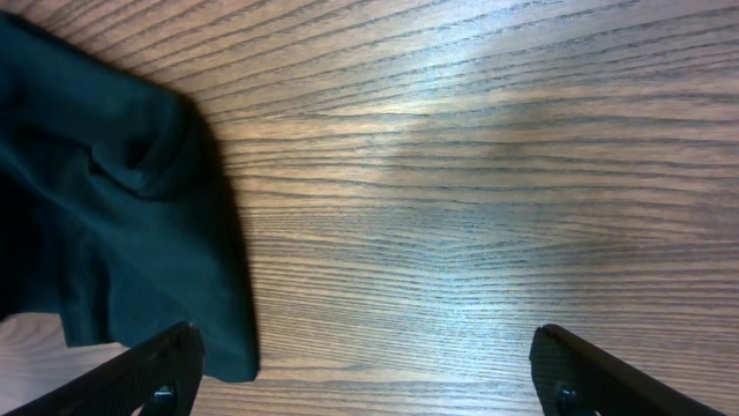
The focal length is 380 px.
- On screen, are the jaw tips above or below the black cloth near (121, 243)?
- The jaw tips appear below the black cloth near (121, 243) in the camera image.
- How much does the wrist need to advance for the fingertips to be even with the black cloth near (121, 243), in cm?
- Approx. 13.4 centimeters.
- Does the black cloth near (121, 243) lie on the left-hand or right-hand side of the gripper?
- Easy: left.
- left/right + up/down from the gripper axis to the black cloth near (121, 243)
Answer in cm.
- The gripper should go 15.8 centimeters left and 4.9 centimeters down.
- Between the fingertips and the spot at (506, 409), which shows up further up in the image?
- In the image, the fingertips appear further up.
